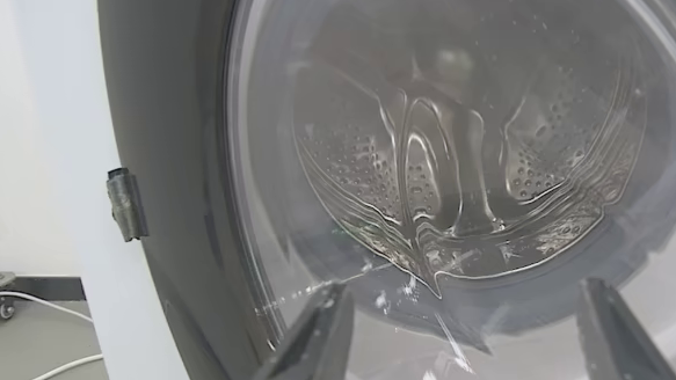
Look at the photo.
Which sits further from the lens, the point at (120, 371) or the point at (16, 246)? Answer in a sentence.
I'd go with the point at (16, 246).

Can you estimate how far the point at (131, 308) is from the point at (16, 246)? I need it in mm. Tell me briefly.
Roughly 820 mm.

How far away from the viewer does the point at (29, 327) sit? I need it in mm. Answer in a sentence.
That's 1143 mm.

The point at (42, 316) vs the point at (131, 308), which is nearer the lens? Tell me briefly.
Looks like the point at (131, 308).

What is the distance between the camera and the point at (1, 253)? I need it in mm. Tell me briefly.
1194 mm from the camera.

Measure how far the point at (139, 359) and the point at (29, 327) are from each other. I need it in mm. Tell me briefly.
Straight line: 758 mm.

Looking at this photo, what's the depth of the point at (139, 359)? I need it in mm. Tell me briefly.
Estimated at 499 mm.

